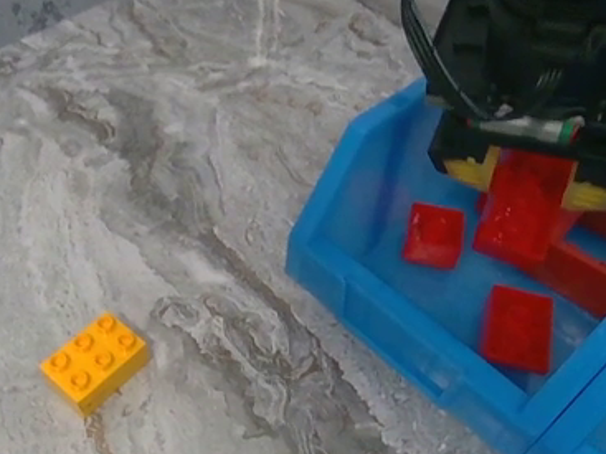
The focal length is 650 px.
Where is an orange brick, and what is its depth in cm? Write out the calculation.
Position in the image: (94, 360)
Opposite edges: (62, 392), (131, 329)
Span in pixels = sqrt((131 - 62)^2 + (392 - 329)^2) = 93 px
True span ≈ 4.8 cm
Distance from the camera = focal length * true span / span in pixels = 650 * 4.8 / 93 = 33.5 cm
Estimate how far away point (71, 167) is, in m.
0.452
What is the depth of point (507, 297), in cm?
35.1
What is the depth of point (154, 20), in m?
0.568
